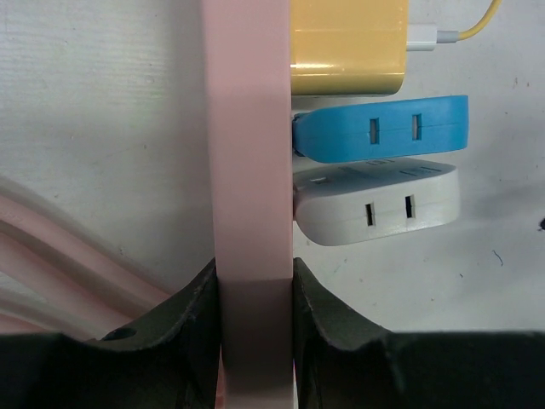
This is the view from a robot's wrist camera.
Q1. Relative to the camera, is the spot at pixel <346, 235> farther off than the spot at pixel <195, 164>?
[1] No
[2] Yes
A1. 1

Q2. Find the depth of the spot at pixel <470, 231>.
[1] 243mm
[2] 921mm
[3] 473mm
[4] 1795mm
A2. 1

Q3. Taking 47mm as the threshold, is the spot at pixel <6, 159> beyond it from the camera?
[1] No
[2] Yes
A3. 2

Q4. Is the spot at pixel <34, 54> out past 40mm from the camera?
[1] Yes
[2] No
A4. 1

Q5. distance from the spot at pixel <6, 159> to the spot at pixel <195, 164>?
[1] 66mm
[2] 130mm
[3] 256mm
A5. 1

